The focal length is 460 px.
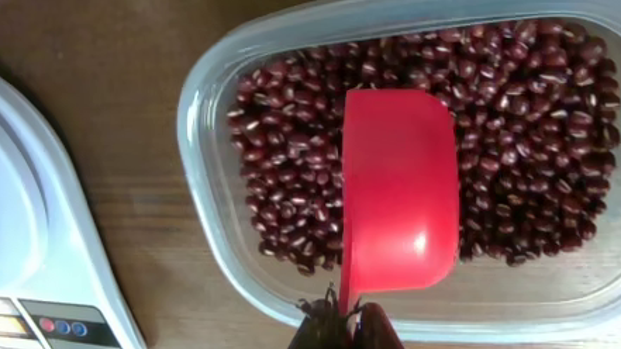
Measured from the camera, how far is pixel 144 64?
0.808 ft

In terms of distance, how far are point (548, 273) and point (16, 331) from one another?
0.36 metres

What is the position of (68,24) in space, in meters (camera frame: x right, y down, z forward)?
(-0.128, -0.080, 0.252)

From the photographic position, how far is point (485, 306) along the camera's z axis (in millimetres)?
237

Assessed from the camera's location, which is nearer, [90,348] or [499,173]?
[499,173]

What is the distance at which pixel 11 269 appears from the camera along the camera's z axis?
286mm

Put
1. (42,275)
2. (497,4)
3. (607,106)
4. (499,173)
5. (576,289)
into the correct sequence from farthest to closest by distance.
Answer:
1. (42,275)
2. (576,289)
3. (499,173)
4. (607,106)
5. (497,4)

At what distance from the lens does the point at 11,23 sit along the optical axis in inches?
10.40

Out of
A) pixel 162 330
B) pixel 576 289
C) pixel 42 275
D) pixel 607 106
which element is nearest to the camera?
pixel 607 106

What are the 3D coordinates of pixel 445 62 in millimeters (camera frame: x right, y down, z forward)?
(50, -41, 162)

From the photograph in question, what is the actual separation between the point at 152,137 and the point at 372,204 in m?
0.20

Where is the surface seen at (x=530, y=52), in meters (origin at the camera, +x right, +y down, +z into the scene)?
(0.074, -0.041, 0.146)

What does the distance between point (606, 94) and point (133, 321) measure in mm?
312

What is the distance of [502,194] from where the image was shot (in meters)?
0.17

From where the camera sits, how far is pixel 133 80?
25.3 cm

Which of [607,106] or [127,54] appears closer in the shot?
[607,106]

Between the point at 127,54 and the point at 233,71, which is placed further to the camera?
the point at 127,54

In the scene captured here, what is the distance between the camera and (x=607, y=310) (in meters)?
0.14

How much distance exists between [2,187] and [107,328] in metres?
0.11

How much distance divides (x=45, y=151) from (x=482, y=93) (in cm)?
23.3

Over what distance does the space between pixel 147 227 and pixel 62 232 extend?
4.6 cm

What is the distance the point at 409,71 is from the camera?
0.16 metres

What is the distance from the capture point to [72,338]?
1.102ft
